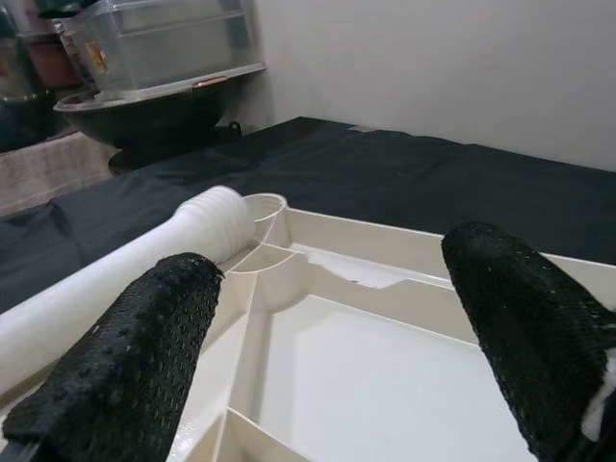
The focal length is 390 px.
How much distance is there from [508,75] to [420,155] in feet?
0.426

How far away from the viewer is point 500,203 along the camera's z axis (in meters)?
0.356

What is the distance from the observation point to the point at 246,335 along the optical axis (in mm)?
221

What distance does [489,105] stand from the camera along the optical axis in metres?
0.467

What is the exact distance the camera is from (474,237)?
0.091m

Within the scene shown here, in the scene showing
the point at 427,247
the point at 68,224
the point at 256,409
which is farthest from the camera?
the point at 68,224

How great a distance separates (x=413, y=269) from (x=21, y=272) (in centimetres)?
35.0

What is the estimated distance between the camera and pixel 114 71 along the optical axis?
2.234 feet

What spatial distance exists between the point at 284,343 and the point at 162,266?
16.5 centimetres

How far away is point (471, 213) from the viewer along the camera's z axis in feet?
1.134

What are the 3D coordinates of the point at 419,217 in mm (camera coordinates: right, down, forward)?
(95, -12, 348)

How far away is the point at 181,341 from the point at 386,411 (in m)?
0.145

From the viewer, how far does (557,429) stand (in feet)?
0.208

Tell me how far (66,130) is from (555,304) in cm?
106.2

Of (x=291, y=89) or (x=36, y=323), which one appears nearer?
(x=36, y=323)

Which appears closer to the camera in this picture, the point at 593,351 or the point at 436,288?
the point at 593,351

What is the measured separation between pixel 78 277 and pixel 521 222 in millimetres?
331

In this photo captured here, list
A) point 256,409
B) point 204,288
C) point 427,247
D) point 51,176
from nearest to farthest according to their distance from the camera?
1. point 204,288
2. point 256,409
3. point 427,247
4. point 51,176

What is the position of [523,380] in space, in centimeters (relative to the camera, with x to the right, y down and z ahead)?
(3.9, 2.8, 7.2)

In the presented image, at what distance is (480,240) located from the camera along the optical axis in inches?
3.48

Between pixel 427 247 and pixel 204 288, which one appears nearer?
pixel 204 288

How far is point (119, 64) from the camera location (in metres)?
0.646

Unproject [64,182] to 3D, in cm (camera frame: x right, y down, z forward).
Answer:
(-56.2, -10.8, 86.6)
